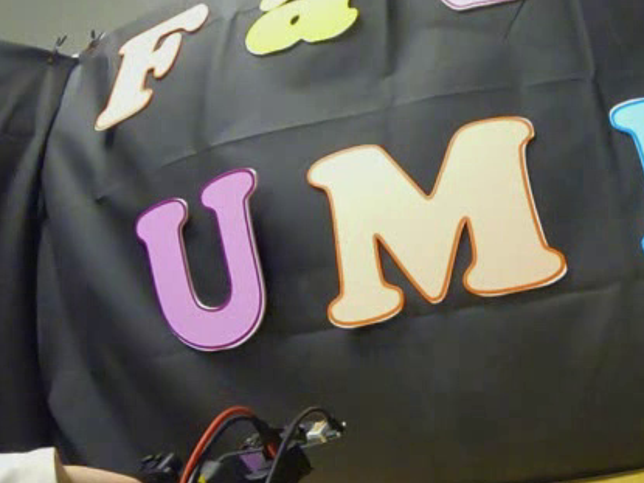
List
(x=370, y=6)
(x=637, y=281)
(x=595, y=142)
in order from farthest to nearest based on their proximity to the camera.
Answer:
(x=370, y=6) → (x=595, y=142) → (x=637, y=281)

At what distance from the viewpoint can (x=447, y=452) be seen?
0.675m

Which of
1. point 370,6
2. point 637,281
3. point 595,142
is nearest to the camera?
point 637,281

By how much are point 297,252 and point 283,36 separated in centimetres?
49.9

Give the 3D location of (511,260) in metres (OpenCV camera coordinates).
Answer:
(0.266, 0.028, 0.674)

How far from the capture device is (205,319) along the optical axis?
0.858 metres

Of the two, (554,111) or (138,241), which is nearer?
(554,111)

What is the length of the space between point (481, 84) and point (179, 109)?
0.596 metres

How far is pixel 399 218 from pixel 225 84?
500 millimetres

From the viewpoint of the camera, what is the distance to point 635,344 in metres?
0.582

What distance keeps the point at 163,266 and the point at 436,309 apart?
0.522 m

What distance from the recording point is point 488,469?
0.648m

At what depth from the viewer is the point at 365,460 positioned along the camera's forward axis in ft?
2.405

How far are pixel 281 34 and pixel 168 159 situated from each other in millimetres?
332

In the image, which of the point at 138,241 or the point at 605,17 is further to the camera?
the point at 138,241

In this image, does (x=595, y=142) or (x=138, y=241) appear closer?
(x=595, y=142)

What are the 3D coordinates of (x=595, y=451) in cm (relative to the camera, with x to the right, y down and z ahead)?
(38.0, 34.5, 58.5)

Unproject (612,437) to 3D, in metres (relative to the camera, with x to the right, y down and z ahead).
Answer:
(0.403, 0.318, 0.578)

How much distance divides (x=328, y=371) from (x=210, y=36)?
0.828 metres

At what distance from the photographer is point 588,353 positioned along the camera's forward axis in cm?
60.6

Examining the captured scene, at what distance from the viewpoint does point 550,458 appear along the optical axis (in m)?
0.611

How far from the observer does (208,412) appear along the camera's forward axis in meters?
0.857

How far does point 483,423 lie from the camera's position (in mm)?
654
